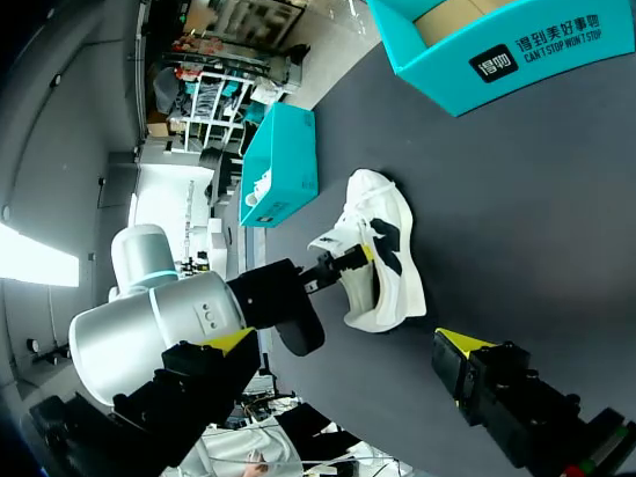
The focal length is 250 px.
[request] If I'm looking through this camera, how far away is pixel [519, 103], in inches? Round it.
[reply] Approximately 8 inches
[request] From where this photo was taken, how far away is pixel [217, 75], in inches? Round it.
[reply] Approximately 102 inches
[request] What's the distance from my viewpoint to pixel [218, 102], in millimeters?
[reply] Approximately 3261 millimeters
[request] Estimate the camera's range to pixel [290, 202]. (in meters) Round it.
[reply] Approximately 0.69 meters
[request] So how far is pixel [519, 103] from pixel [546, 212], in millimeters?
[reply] Approximately 156 millimeters
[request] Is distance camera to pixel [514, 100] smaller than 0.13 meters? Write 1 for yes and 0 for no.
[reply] 0
